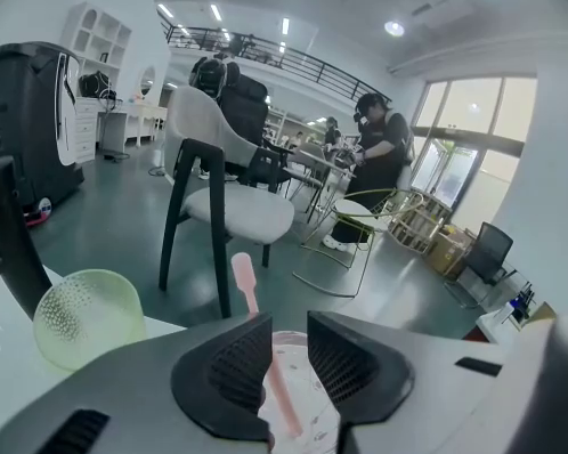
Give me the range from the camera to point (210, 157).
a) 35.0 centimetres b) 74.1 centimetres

a)

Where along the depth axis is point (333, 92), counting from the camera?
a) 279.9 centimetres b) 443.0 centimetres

b)

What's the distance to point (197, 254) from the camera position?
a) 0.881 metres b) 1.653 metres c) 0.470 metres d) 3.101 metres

a)

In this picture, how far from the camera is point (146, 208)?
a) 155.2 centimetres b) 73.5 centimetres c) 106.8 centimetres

c)

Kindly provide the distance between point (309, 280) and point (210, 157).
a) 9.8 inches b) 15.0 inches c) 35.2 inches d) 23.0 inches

c)

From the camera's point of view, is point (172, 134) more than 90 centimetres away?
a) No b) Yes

a)

